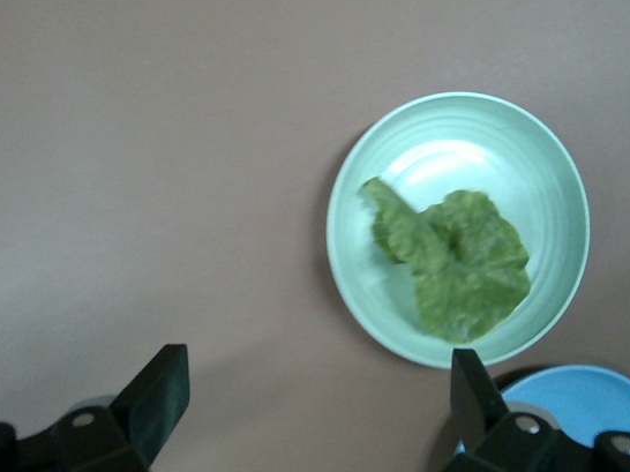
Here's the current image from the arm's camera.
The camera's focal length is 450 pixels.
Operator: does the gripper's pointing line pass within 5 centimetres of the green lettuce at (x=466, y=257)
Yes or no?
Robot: no
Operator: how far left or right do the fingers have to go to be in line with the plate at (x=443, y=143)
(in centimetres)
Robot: 8.2 centimetres to the right
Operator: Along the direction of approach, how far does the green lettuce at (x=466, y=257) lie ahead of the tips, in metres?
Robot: 0.168 metres
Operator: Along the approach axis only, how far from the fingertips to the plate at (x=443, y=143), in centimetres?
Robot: 18.2 centimetres
